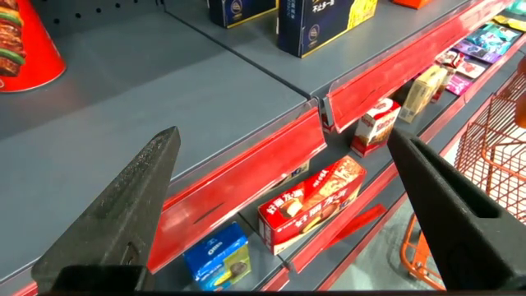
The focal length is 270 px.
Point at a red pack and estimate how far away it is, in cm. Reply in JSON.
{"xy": [292, 214], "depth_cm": 49.0}
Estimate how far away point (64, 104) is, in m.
0.231
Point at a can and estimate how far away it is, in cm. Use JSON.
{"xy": [31, 62], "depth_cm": 23.7}
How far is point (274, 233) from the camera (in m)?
0.480
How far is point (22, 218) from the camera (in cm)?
15.7
